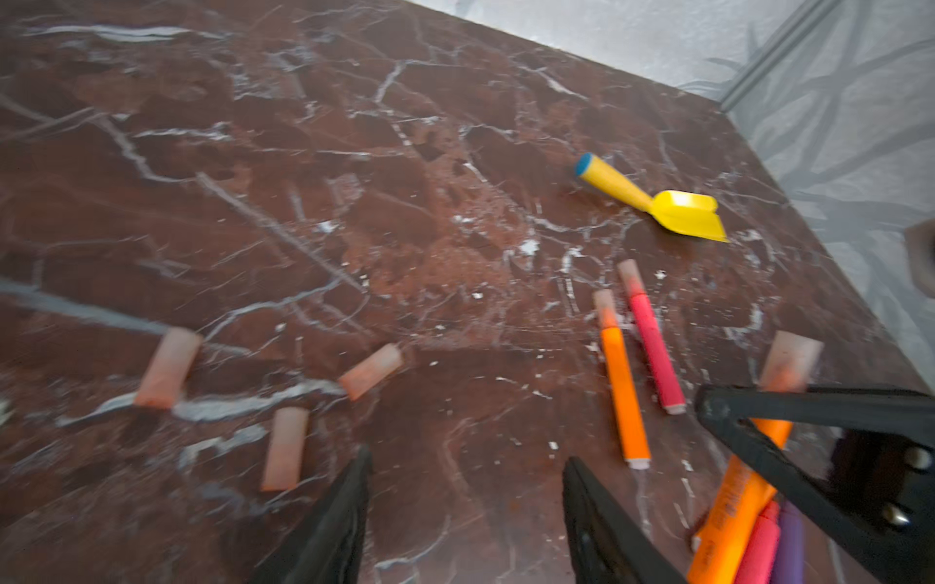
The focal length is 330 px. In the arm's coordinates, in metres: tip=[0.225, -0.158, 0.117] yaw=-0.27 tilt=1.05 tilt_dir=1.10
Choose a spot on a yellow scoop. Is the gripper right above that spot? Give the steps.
Yellow scoop: at (681, 212)
Spot straight below the gripper: (394, 493)
Error right in the image ≈ 0.318 m
Error up in the image ≈ 0.282 m
Image right, in the arm's axes = (cos(yaw), sin(yaw)) = (cos(-0.27), sin(-0.27)) = (0.964, -0.267)
Image up, in the arm's axes = (-sin(yaw), cos(yaw)) = (0.267, 0.964)
Move = error right × image right + error up × image up = 0.318 × (0.964, -0.267) + 0.282 × (0.267, 0.964) = (0.382, 0.187) m
Goal = tip + move = (0.225, -0.158) + (0.382, 0.187) = (0.607, 0.029) m
Distance to move = √(0.382² + 0.187²) = 0.425 m
Lined up (within 0.02 m)? 0.425 ≥ 0.02, so no
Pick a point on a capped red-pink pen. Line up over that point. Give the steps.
Capped red-pink pen: at (653, 338)
Spot straight below the gripper: (394, 493)
Error right in the image ≈ 0.210 m
Error up in the image ≈ 0.110 m
Image right, in the arm's axes = (cos(yaw), sin(yaw)) = (cos(-0.27), sin(-0.27)) = (0.964, -0.267)
Image up, in the arm's axes = (-sin(yaw), cos(yaw)) = (0.267, 0.964)
Move = error right × image right + error up × image up = 0.210 × (0.964, -0.267) + 0.110 × (0.267, 0.964) = (0.232, 0.050) m
Goal = tip + move = (0.225, -0.158) + (0.232, 0.050) = (0.457, -0.108) m
Distance to move = √(0.232² + 0.050²) = 0.237 m
Lined up before the move (within 0.02 m)? 0.237 ≥ 0.02, so no
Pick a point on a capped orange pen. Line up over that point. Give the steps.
Capped orange pen: at (624, 390)
Spot straight below the gripper: (394, 493)
Error right in the image ≈ 0.166 m
Error up in the image ≈ 0.065 m
Image right, in the arm's axes = (cos(yaw), sin(yaw)) = (cos(-0.27), sin(-0.27)) = (0.964, -0.267)
Image up, in the arm's axes = (-sin(yaw), cos(yaw)) = (0.267, 0.964)
Move = error right × image right + error up × image up = 0.166 × (0.964, -0.267) + 0.065 × (0.267, 0.964) = (0.177, 0.018) m
Goal = tip + move = (0.225, -0.158) + (0.177, 0.018) = (0.402, -0.140) m
Distance to move = √(0.177² + 0.018²) = 0.178 m
Lined up before the move (within 0.02 m)? 0.178 ≥ 0.02, so no
